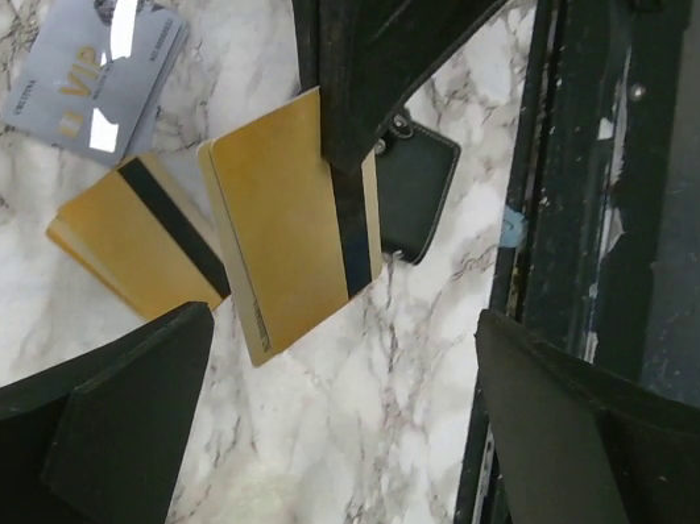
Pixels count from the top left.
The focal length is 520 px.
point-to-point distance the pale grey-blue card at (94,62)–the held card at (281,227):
176 mm
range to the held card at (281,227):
146 mm
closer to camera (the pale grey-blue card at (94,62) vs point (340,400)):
the pale grey-blue card at (94,62)
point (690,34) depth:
421 mm
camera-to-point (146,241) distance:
266 mm
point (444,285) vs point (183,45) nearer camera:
point (183,45)
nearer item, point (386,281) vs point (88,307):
point (88,307)
